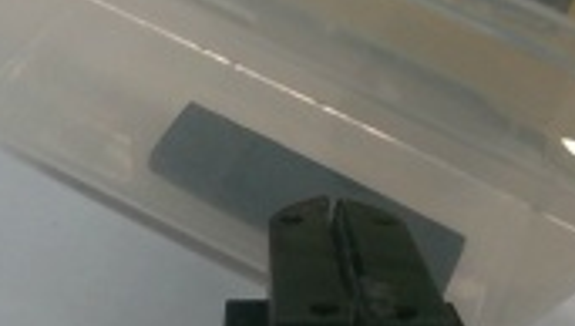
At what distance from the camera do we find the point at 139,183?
6.27 inches

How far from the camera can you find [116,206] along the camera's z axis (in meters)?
0.167

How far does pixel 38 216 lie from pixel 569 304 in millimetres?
126

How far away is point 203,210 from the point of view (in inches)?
6.15

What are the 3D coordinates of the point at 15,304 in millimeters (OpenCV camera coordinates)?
(-58, 30, 150)

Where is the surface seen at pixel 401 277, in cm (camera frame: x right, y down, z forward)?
(1.4, 1.4, 8.9)

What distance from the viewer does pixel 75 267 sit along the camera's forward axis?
157mm

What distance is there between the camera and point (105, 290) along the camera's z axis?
15.5cm

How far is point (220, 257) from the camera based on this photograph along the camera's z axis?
0.165m

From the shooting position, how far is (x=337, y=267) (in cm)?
9.2

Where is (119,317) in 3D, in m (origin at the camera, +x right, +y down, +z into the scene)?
(-0.036, 0.033, 0.152)

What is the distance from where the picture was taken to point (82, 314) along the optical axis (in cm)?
15.1

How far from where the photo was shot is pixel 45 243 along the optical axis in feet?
0.521
